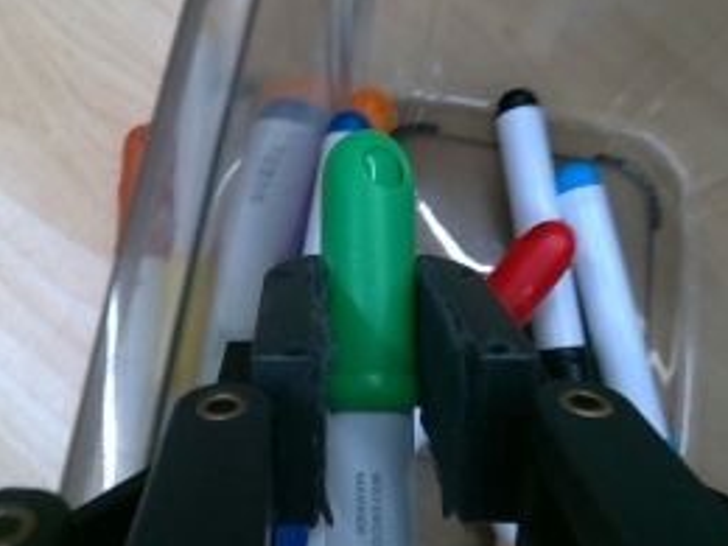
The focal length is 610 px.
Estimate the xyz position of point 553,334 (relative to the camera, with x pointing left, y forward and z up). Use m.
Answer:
(-0.057, 0.189, -0.019)

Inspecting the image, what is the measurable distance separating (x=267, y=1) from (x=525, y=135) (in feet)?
0.44

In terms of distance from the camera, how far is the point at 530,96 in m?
0.21

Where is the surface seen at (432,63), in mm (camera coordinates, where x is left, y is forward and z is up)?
(-25, 228, 78)

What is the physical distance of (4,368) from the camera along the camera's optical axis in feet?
0.63

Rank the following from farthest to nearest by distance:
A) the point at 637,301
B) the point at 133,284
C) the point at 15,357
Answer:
the point at 637,301 → the point at 15,357 → the point at 133,284

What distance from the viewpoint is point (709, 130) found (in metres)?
0.23

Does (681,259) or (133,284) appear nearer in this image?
(133,284)

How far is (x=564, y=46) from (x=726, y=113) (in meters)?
0.06

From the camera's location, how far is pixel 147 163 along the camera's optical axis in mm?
78

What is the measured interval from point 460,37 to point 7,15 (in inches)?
6.80

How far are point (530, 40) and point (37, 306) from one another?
20.2 centimetres

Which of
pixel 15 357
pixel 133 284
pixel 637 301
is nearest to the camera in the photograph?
pixel 133 284

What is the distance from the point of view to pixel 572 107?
228mm

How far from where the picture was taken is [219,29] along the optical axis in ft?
0.27

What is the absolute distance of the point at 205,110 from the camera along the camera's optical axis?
0.08 m

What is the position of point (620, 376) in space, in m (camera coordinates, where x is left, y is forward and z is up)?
(-0.076, 0.189, -0.031)

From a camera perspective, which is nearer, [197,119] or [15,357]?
[197,119]

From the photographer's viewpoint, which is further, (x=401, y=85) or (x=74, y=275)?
(x=401, y=85)

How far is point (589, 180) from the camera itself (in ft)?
0.67

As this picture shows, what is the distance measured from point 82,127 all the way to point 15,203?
0.04 metres

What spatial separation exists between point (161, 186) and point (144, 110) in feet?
0.51

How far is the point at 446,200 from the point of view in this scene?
0.22m
